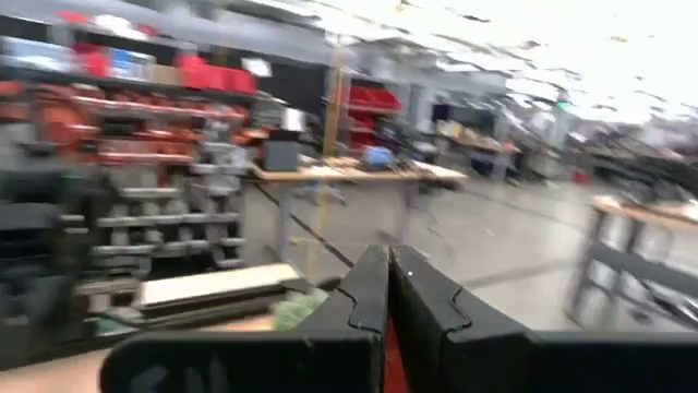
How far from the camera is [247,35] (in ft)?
14.919

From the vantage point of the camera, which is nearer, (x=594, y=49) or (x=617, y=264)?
(x=617, y=264)

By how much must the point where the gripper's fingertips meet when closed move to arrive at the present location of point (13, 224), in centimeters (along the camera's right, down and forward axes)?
(-32.3, 0.5, 21.3)

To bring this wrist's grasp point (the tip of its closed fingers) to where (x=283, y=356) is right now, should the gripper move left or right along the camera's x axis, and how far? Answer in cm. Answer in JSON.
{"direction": "left", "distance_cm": 1.7}

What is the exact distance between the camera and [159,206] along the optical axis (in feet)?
6.603

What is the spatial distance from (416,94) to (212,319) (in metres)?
5.194

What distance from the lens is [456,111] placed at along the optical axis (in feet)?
17.802

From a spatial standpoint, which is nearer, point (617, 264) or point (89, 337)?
point (89, 337)

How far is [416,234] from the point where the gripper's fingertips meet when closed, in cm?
366.1

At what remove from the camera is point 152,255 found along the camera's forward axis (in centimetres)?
204.3

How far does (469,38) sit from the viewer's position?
4.833 metres

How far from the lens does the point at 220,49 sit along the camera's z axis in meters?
4.437

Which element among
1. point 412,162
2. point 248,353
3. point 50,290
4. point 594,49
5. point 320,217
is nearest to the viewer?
point 248,353

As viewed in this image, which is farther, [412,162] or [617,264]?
[412,162]

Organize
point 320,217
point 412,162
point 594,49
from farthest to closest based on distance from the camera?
point 594,49 > point 320,217 > point 412,162

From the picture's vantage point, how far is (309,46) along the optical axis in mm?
4784

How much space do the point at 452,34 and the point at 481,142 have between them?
168.9 centimetres

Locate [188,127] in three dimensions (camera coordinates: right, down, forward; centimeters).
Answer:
(-94.5, -41.6, 203.3)

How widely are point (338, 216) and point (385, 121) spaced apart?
6.395 ft

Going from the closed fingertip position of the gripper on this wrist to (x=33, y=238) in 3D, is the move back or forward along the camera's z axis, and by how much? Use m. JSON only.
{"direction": "forward", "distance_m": 0.223}

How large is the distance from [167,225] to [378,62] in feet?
13.192

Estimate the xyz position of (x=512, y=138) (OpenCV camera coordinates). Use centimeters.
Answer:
(251.9, -94.4, 545.4)

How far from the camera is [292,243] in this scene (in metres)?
3.082

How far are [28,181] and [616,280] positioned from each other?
10.177ft

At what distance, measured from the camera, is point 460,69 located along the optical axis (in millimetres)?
5326

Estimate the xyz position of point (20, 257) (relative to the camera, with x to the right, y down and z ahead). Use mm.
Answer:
(-317, 56, 334)

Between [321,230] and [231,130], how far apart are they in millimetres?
1618
